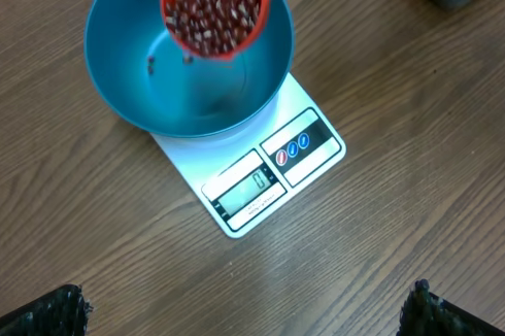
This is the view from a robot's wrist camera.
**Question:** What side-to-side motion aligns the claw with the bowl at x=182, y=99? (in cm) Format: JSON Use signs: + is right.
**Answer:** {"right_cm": -7}

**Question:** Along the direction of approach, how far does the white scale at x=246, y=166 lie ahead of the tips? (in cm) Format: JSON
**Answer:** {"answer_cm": 24}

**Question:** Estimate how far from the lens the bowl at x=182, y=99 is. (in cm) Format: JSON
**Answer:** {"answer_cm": 33}

